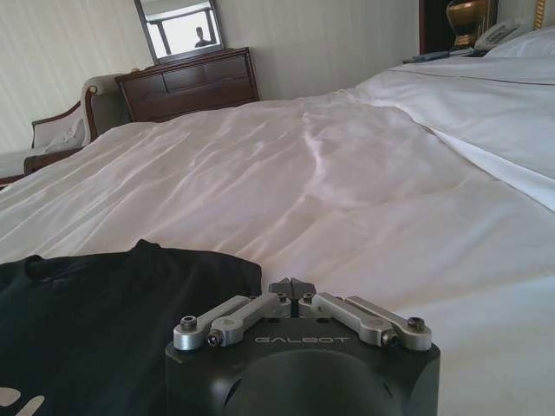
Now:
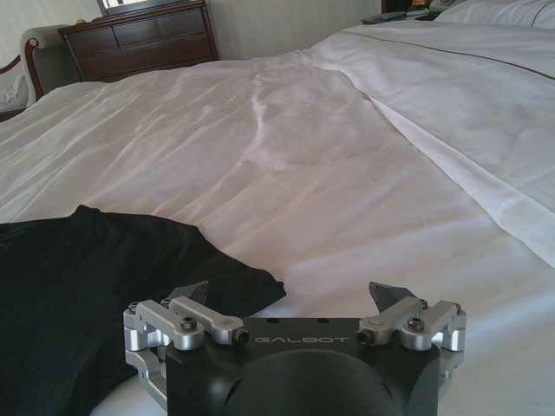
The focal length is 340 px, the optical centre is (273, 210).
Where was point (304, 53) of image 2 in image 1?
[350, 91]
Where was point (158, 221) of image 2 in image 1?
[220, 257]
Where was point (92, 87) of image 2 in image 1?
[144, 126]
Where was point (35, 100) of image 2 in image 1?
[91, 139]
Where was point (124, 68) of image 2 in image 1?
[171, 110]
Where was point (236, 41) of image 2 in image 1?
[276, 84]
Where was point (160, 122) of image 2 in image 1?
[214, 158]
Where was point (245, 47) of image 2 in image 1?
[285, 89]
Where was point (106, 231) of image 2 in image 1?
[167, 268]
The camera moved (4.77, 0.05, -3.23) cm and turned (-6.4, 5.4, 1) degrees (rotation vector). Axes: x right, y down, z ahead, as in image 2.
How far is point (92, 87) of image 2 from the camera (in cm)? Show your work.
Same point in image 1: (144, 126)
Lens distortion: small
Without the rotation = (144, 126) rotated by (6.4, -5.4, -1) degrees = (98, 83)
Disparity in x = 98 − 92 = 6 px, too small to triangulate
Depth ≈ 137.2 cm
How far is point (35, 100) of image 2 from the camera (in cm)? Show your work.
Same point in image 1: (91, 139)
Lens distortion: small
Without the rotation = (91, 139) rotated by (6.4, -5.4, -1) degrees = (39, 96)
Disparity in x = 39 − 35 = 4 px, too small to triangulate
Depth ≈ 248.9 cm
